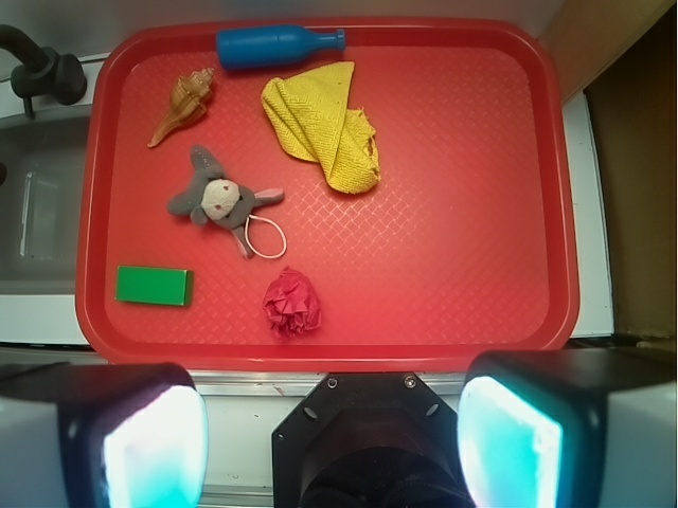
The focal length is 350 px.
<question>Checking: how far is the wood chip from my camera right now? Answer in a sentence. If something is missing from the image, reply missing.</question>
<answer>missing</answer>
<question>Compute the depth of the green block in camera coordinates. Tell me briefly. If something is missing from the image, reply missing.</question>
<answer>Around 30.0 cm.</answer>
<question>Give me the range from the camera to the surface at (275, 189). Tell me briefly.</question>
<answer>31.0 cm.</answer>
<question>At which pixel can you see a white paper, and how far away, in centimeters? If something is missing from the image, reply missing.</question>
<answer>missing</answer>
